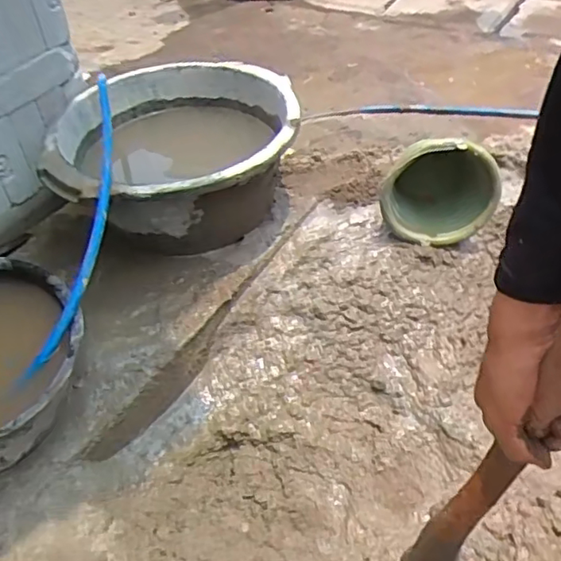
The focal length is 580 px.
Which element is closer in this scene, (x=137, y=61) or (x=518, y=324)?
(x=518, y=324)

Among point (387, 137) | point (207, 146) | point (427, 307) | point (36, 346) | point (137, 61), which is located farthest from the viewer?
point (137, 61)

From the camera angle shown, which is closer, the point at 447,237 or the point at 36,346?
the point at 36,346

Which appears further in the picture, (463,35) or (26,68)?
(463,35)

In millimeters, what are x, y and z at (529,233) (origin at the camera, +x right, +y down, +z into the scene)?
(178, -34, 416)

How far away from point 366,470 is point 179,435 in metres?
0.371

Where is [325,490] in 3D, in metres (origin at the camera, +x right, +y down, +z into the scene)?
(0.086, 0.402, 1.114)

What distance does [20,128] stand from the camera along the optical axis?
1238 mm

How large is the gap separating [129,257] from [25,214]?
0.957 ft

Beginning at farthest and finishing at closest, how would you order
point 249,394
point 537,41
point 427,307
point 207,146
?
point 537,41, point 207,146, point 427,307, point 249,394

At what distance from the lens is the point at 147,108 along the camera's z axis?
1433 mm

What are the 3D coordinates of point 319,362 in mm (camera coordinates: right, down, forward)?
(83, 176, 1248)

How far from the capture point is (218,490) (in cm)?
111.6

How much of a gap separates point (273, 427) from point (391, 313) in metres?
0.372

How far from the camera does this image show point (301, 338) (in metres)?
1.253

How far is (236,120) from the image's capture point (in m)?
1.512

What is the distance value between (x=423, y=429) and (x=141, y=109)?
3.244ft

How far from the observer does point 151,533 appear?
0.982 metres

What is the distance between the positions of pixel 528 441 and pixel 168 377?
2.500 ft

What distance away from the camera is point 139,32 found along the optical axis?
2.443 m

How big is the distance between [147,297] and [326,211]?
0.487 m

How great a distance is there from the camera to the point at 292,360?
1233mm

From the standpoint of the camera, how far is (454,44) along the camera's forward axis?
2.527 meters
